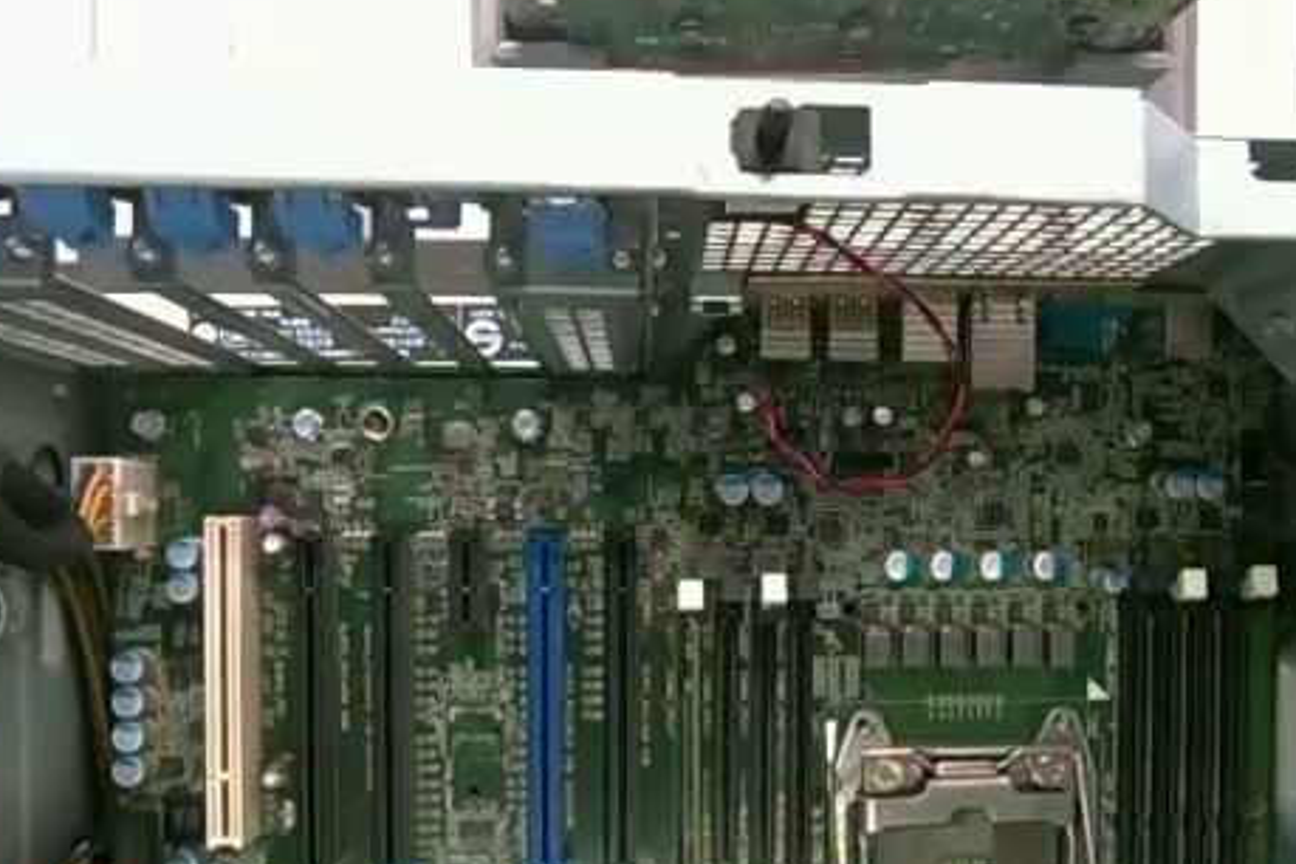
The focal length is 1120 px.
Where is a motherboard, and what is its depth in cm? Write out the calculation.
Position in the image: (529, 698)
Endpoints: (121, 789), (1247, 670)
Apparent size = √((1247 − 121)² + (789 − 670)²) = 1132 px
Physical size ≈ 31.1 cm
Distance from the camera = focal length × physical size ÷ apparent size = 1120 × 31.1 ÷ 1132 = 30.8 cm
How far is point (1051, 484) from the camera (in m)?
0.313
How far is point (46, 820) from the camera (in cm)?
27.7
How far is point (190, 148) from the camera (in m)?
0.149
